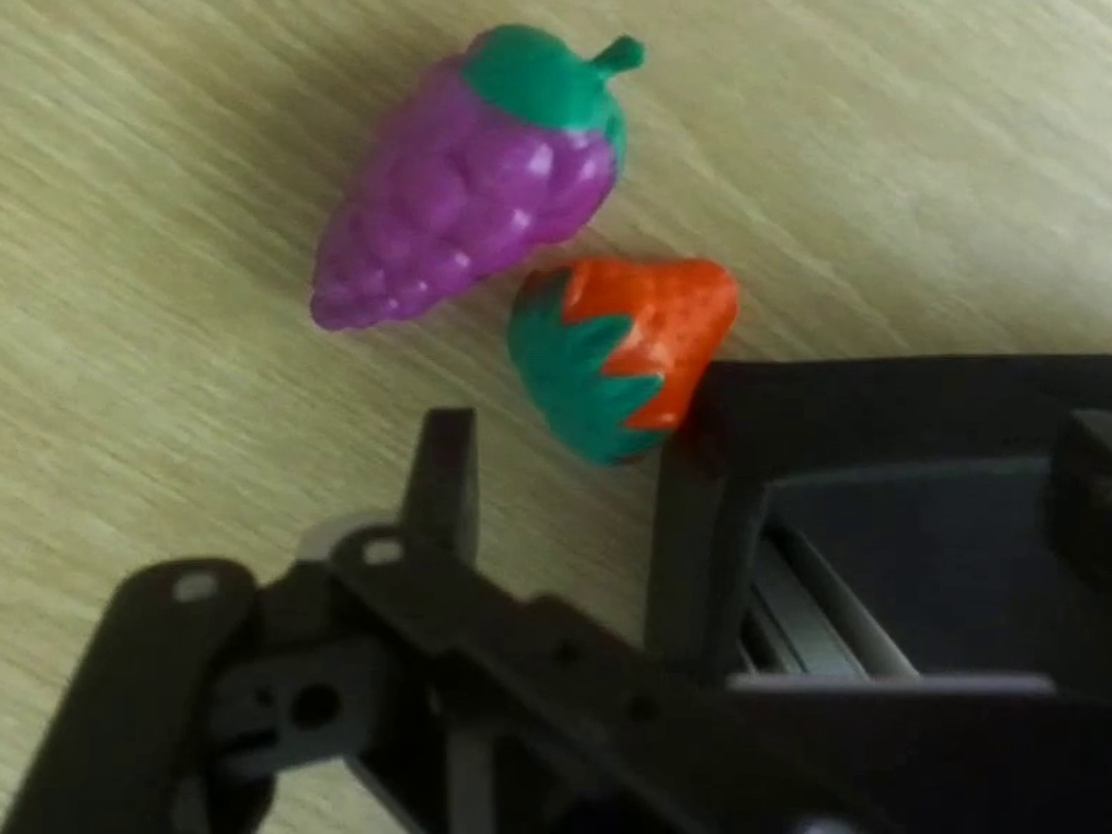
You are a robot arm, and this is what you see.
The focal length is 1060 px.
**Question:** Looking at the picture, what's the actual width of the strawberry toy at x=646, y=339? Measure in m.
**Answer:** 0.040 m

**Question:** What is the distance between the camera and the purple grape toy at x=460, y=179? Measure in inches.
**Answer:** 7.5 in

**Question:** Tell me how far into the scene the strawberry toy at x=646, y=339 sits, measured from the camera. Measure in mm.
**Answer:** 204 mm

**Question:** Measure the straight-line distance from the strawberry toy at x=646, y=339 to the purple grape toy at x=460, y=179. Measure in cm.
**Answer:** 4.7 cm

